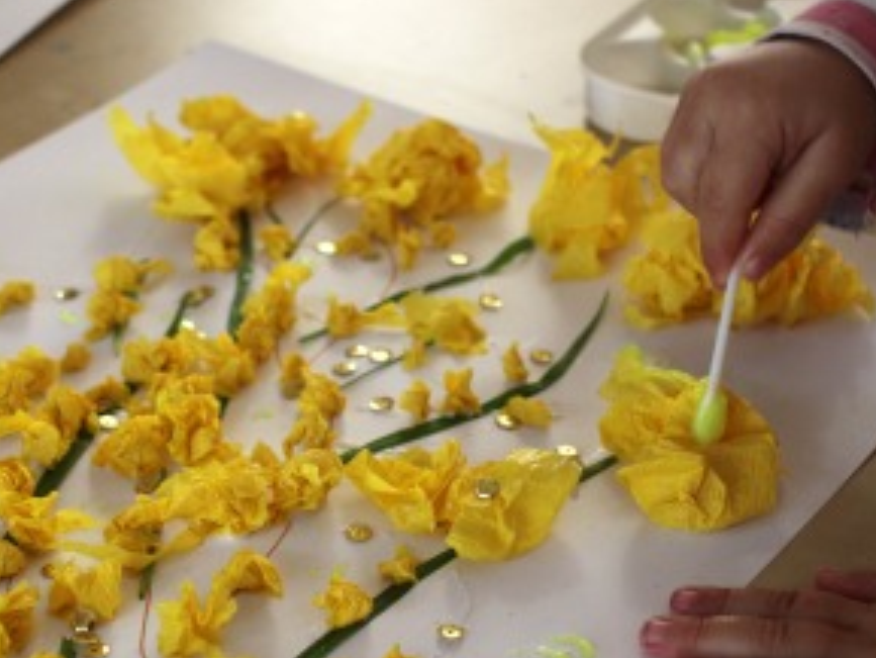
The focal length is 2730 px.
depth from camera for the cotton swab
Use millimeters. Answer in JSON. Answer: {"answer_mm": 771}
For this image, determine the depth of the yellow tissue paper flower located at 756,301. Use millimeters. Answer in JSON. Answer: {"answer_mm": 819}
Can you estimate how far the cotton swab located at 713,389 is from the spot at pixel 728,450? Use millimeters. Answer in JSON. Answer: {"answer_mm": 19}
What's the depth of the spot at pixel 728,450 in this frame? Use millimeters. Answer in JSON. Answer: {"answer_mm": 763}
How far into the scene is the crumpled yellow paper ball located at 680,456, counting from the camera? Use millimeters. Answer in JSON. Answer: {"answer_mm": 753}
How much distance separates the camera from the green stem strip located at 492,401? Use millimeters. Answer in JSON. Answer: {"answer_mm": 802}
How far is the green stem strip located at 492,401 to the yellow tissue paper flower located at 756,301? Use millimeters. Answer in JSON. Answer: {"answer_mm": 88}
